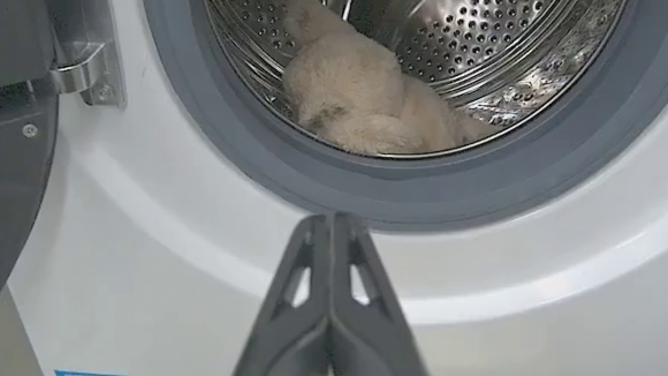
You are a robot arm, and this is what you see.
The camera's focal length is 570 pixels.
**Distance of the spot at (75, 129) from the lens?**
37.8 cm.

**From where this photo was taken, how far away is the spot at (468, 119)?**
61.6 cm.

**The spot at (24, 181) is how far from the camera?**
32.4 cm.

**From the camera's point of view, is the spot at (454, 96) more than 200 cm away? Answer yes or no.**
No.

